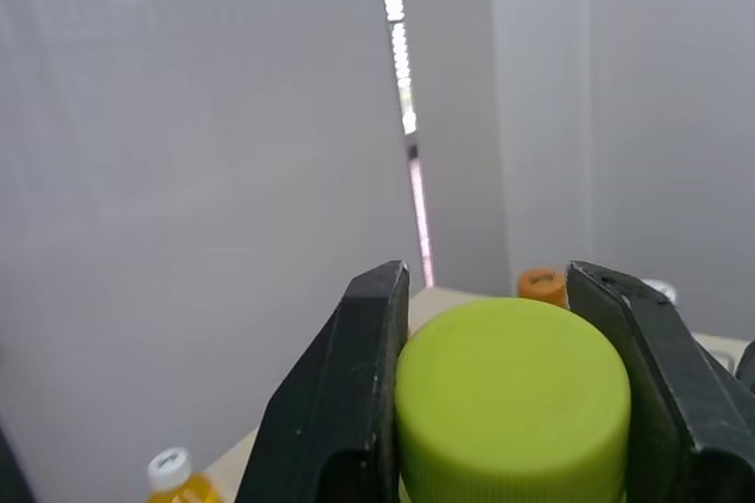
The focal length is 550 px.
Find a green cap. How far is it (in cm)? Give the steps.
Pixel: (514, 392)
Opposite edges: (399, 427), (627, 427)
Size in the image = 627 - 399 = 228 px
Actual size ≈ 2.8 cm
Depth = focal length * actual size / size in the image = 550 * 2.8 / 228 = 6.8 cm
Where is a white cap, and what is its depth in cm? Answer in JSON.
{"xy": [170, 467], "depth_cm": 43.1}
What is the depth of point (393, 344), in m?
0.08
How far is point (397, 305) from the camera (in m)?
0.08
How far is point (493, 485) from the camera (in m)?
0.06
